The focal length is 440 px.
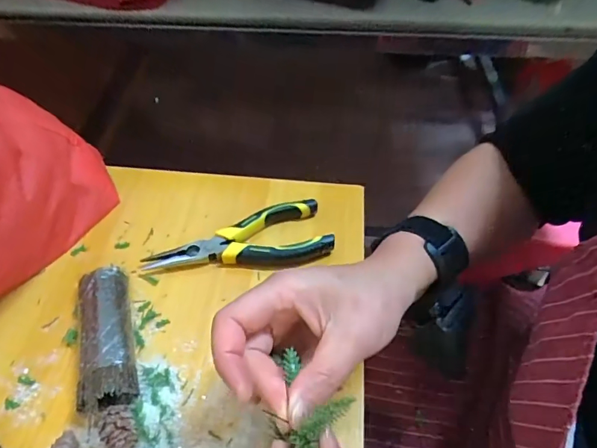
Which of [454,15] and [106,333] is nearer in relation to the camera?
[106,333]

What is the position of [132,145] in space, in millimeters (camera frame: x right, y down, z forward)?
(-305, -144, 809)

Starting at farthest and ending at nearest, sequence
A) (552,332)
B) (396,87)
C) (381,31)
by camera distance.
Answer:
1. (396,87)
2. (381,31)
3. (552,332)

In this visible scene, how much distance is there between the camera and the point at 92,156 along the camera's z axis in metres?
0.431

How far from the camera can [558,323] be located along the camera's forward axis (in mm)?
237

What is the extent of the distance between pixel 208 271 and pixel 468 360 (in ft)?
0.738

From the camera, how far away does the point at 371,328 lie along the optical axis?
232 mm

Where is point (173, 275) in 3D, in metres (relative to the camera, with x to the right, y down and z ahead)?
(-0.106, 0.044, 0.374)

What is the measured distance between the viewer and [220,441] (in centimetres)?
29.1

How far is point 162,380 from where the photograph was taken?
12.37 inches

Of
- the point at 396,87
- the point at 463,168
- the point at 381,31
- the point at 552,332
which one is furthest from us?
the point at 396,87

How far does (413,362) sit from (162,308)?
0.209 metres

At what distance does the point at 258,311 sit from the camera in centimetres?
22.0

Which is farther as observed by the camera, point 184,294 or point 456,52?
point 456,52

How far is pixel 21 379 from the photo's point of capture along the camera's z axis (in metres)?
0.315

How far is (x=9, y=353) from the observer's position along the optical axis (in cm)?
32.9

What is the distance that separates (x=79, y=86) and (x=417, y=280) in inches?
25.98

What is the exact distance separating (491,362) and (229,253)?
0.227 meters

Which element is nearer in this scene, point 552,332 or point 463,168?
point 552,332

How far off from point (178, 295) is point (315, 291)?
171mm

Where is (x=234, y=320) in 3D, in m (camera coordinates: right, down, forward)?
(-0.031, 0.047, 0.216)

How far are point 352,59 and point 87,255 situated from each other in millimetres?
409

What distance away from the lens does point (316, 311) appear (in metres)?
0.229
